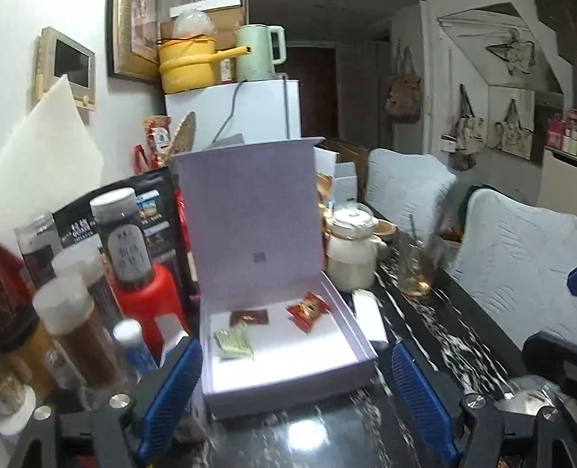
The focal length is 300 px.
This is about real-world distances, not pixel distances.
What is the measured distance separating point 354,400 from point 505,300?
379mm

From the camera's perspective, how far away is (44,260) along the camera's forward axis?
0.26 metres

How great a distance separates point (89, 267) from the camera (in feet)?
0.80

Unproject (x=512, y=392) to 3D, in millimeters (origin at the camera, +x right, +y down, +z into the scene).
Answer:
(324, 219, 284)

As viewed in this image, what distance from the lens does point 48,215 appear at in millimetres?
264

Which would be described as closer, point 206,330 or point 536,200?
point 206,330

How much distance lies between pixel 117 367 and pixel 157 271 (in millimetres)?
153

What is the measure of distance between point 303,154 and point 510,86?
8.210ft

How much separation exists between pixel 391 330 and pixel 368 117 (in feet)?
10.62

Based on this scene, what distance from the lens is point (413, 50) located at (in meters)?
1.81

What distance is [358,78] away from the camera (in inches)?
124.24

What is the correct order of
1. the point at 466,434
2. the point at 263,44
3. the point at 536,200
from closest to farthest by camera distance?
1. the point at 466,434
2. the point at 263,44
3. the point at 536,200

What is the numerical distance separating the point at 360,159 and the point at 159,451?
1226 mm

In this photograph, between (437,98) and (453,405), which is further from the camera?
(437,98)

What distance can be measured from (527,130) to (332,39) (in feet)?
8.45

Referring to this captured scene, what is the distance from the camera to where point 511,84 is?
5.612 ft

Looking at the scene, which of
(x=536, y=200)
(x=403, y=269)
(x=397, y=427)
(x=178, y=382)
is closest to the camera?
(x=178, y=382)

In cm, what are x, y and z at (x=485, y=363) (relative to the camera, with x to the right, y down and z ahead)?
(30.8, 19.4, 34.8)

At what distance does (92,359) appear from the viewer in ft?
0.69

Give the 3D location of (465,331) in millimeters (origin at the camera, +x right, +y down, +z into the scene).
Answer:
(304, 161, 418)

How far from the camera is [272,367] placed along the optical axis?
1.284ft

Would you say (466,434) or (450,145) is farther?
(450,145)

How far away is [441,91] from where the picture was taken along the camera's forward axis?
5.573 ft
